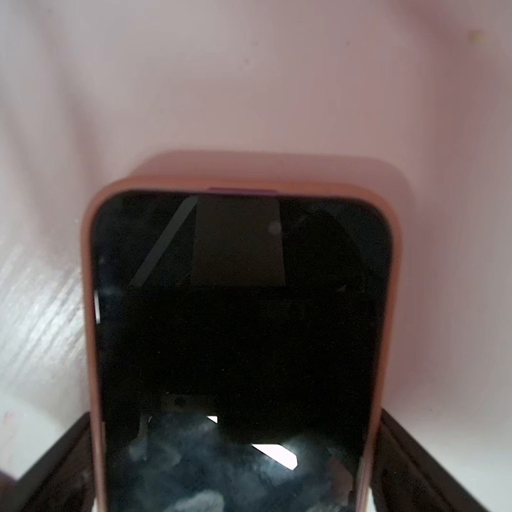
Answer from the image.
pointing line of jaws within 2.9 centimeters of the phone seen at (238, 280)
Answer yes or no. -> No
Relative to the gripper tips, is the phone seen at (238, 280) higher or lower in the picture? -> Higher
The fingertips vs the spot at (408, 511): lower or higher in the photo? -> Higher
